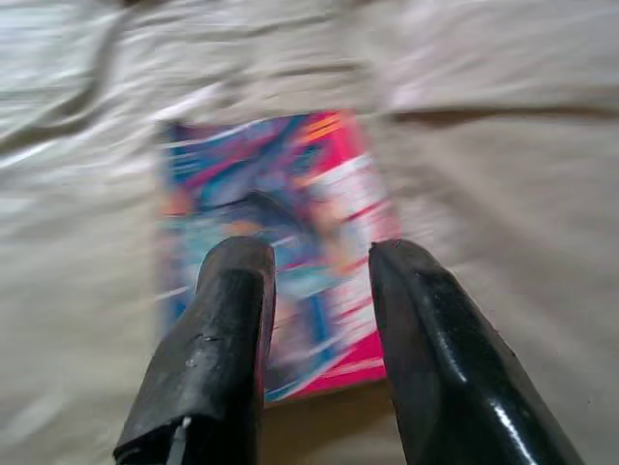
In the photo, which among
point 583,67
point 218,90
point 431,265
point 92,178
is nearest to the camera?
point 431,265

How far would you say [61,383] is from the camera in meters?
0.221

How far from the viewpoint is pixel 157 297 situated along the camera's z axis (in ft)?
0.799

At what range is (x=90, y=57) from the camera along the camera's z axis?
0.378 meters

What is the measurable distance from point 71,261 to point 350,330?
19.3cm

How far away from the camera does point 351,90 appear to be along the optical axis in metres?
0.340

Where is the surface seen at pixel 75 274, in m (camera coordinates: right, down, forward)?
(-0.153, 0.031, 0.256)

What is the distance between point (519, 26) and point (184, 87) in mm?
272

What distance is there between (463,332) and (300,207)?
0.676ft

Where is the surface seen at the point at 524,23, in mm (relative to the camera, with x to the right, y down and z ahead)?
(130, -121, 227)

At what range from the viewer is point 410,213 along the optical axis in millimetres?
269

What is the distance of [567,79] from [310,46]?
244mm

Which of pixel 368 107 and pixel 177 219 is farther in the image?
pixel 368 107

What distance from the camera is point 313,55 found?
371 millimetres

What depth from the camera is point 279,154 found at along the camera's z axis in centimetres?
28.2

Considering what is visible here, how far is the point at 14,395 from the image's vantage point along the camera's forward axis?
0.718 ft

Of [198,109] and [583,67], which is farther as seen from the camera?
[198,109]

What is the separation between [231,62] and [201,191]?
17.2 cm

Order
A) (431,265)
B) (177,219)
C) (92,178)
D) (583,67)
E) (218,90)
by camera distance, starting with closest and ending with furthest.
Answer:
(431,265)
(583,67)
(177,219)
(92,178)
(218,90)

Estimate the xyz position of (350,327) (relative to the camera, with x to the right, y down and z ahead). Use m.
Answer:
(0.026, 0.059, 0.227)

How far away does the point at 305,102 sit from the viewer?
0.338m

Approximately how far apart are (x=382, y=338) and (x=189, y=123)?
287mm

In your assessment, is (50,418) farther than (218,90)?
No
